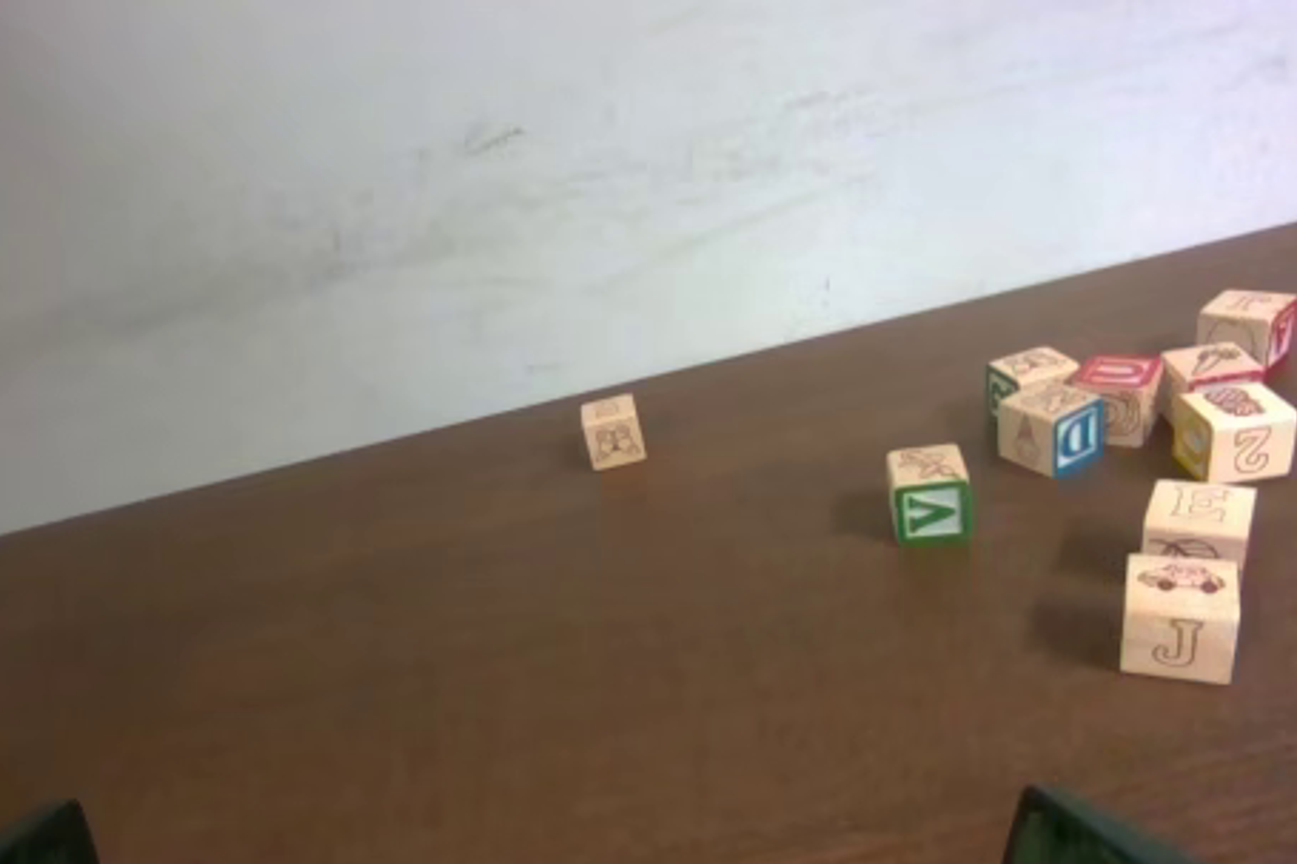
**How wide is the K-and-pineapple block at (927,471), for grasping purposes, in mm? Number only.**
30

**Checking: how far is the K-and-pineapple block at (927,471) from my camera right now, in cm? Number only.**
39.0

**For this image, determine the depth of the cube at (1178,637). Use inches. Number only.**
11.5

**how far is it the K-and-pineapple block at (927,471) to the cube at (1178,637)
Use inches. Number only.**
4.7

